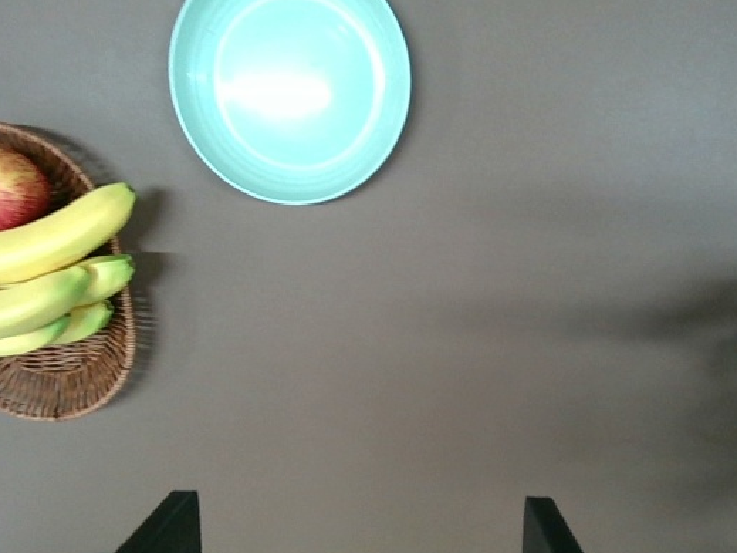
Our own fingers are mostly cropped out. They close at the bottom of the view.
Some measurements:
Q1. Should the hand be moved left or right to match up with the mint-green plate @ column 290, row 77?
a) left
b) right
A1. a

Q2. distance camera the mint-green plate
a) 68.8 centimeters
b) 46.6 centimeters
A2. b

